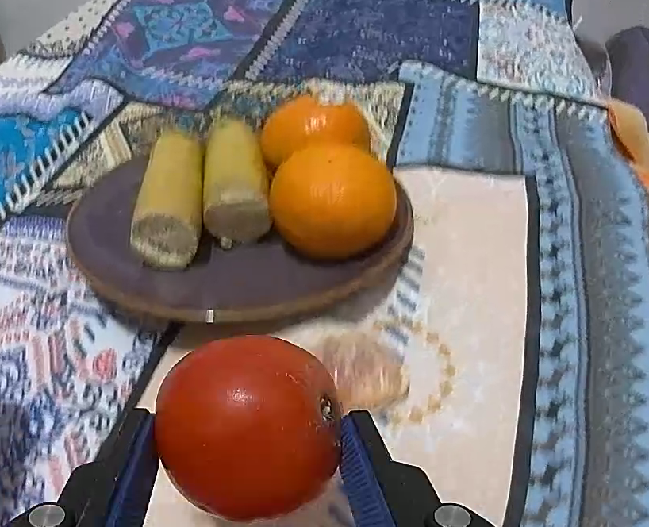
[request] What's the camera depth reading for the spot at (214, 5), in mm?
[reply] 502 mm
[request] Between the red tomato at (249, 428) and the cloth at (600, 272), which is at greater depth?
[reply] The cloth
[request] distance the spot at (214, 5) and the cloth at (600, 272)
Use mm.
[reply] 482 mm
